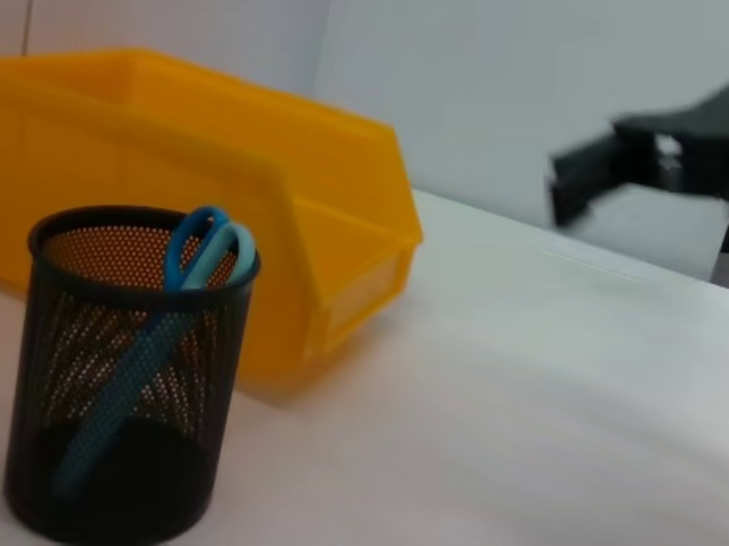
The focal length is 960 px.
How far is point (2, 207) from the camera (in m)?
0.516
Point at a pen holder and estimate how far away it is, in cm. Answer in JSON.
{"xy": [128, 360], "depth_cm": 34.2}
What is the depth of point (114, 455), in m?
0.349
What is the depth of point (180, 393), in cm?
35.5
